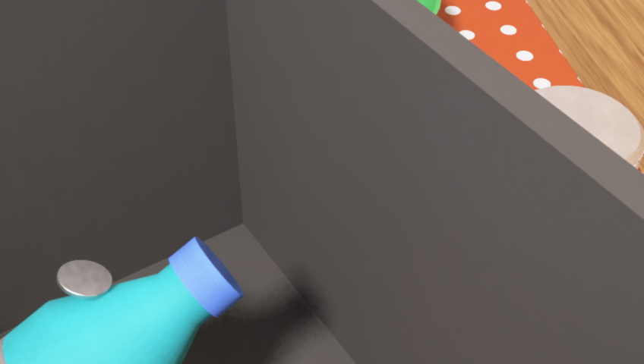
Query: How much distance separates the camera from the coin at (84,279) (inches)?
Result: Roughly 13 in
Query: Can you estimate how far the coin at (84,279) is from the spot at pixel (109,42) (inches)?
Result: Roughly 5 in
Query: Which one is more distant from the lens: the spot at pixel (33,299) or the spot at pixel (109,42)?
Result: The spot at pixel (33,299)
